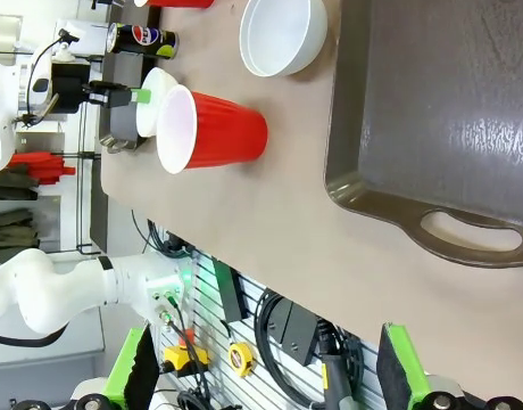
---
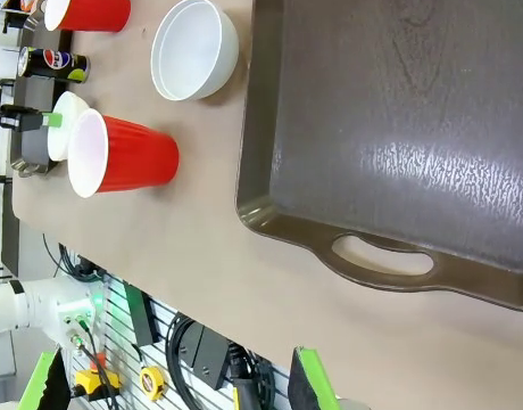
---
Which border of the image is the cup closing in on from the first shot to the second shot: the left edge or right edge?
Left edge.

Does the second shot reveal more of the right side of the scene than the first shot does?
Yes.

